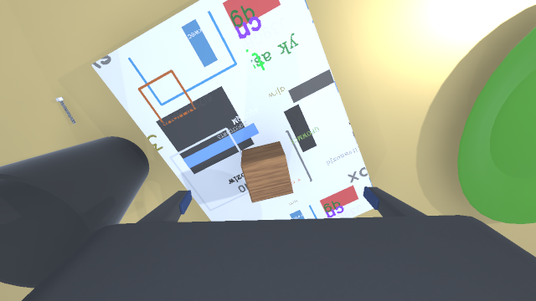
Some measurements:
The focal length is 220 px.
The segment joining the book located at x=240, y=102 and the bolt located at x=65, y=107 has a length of 164 millimeters.
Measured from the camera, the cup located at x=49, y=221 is 176 millimeters away.
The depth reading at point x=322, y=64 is 180 millimeters.
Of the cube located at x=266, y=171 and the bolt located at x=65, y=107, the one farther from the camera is the bolt.
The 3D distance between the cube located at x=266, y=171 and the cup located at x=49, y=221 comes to 180 millimeters.
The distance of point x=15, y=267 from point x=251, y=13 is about 242 millimeters.
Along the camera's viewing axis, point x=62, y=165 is 139 millimeters out.
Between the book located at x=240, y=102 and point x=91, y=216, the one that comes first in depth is point x=91, y=216.
